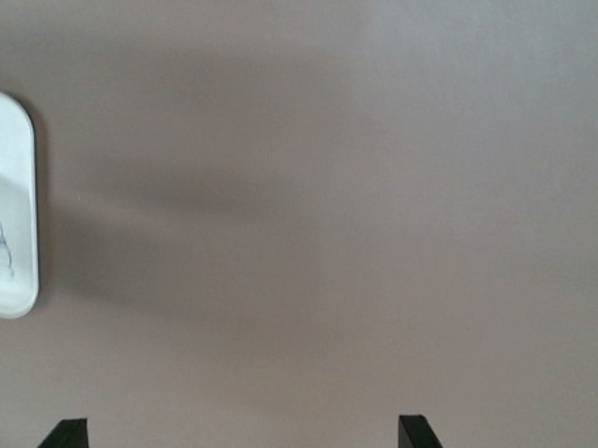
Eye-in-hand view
Tell me the distance between the camera and the tray near 7,178. Tell me briefly.
About 47.2cm.
the depth at the point at 99,355? Answer in a sentence.
I'd estimate 53.5cm.
Does the camera see the point at 109,8 at a greater distance than the point at 129,302?
No
Compute the depth of the point at 34,110 in camera coordinates. Answer in a sentence.
I'd say 45.6cm.
distance the tray near 7,178 and the point at 109,8
Tell me briefly.
Straight line: 18.2cm.
What's the camera's distance to the point at 358,361? Answer in a sentence.
It's about 51.8cm away.
Please report the distance between the lens and the point at 426,46. Tell me briefly.
Around 42.0cm.
Give me the depth of the point at 73,426. Tell me briefly.
13.7cm.
